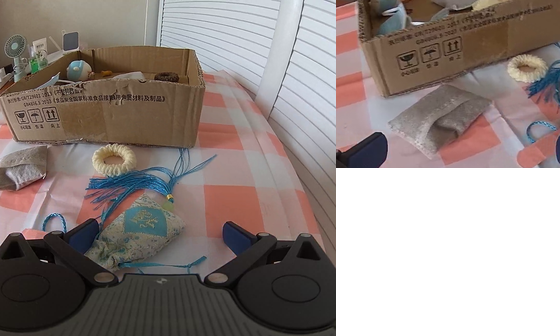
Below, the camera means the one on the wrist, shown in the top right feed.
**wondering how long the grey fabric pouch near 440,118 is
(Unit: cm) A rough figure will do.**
8

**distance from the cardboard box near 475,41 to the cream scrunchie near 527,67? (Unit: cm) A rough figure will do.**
7

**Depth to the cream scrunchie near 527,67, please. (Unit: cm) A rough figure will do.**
31

